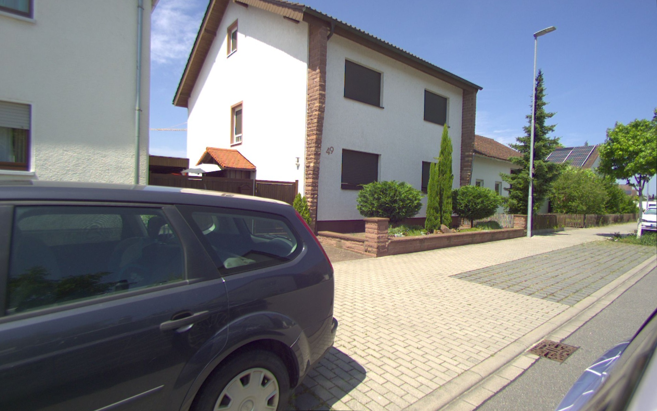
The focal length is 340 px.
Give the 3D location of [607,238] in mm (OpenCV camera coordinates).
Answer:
(11681, 1472, 14014)

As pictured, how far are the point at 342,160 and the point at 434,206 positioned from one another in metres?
3.65

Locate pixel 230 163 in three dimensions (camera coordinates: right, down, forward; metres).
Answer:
(-3.45, -1.33, 12.47)

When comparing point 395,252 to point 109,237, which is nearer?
point 109,237

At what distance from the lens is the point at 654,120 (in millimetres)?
13777

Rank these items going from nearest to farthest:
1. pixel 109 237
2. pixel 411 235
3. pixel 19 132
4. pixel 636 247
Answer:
pixel 109 237 → pixel 19 132 → pixel 411 235 → pixel 636 247

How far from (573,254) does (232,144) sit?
41.3 ft

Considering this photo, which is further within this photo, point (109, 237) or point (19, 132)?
point (19, 132)

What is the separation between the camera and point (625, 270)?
7.61 m

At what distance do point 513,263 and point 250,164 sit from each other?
9.34 metres

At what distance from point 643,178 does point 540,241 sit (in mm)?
6071

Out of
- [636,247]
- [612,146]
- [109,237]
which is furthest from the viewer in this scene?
[612,146]

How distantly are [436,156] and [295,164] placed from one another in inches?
207

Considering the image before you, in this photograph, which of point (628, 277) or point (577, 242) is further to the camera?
point (577, 242)

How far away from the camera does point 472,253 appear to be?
9047 mm

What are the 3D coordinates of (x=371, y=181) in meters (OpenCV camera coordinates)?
(1.49, -0.60, 10.63)

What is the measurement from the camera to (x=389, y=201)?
966 centimetres

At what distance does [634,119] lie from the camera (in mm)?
14422

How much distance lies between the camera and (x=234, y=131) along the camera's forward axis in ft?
48.7

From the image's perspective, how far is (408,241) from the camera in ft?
28.8

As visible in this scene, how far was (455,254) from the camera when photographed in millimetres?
8819

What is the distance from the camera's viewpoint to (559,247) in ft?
35.1

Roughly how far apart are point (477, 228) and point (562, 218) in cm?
742
